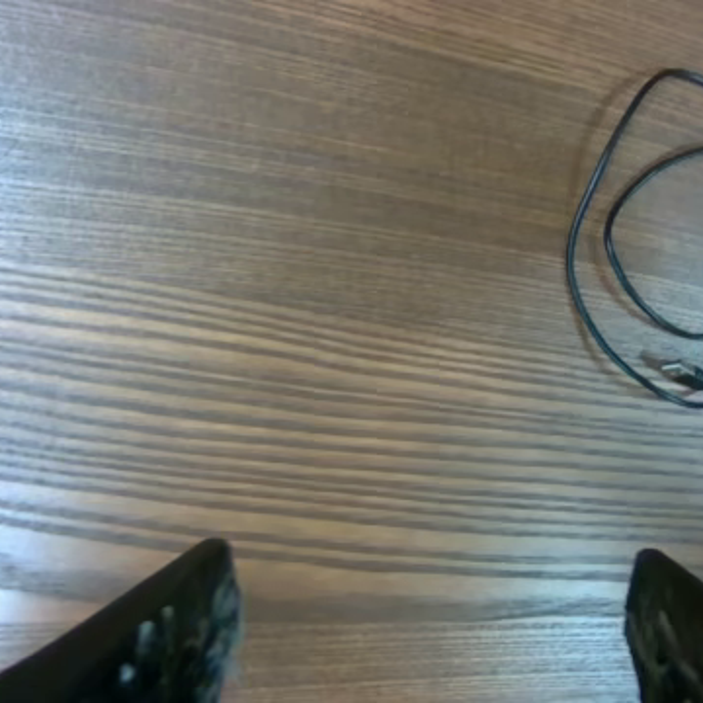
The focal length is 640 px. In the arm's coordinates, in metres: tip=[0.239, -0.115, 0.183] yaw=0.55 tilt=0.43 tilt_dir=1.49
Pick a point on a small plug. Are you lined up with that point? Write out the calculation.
Small plug: at (680, 370)
Going straight down, the gripper lands at: (322, 379)
Gap right in the image: about 0.183 m
Gap up in the image: about 0.000 m
Image right, in the arm's axes = (cos(yaw), sin(yaw)) = (cos(0.55), sin(0.55)) = (0.853, 0.523)
Image up, in the arm's axes = (-sin(yaw), cos(yaw)) = (-0.523, 0.853)
Move = gap right * image right + gap up * image up = 0.183 * (0.853, 0.523) + 0.000 * (-0.523, 0.853) = (0.156, 0.096) m
Target = tip + move = (0.239, -0.115) + (0.156, 0.096) = (0.395, -0.019) m
Length of the move = sqrt(0.156^2 + 0.096^2) = 0.183 m
Lined up (within 0.02 m)? 0.183 >= 0.02, so no
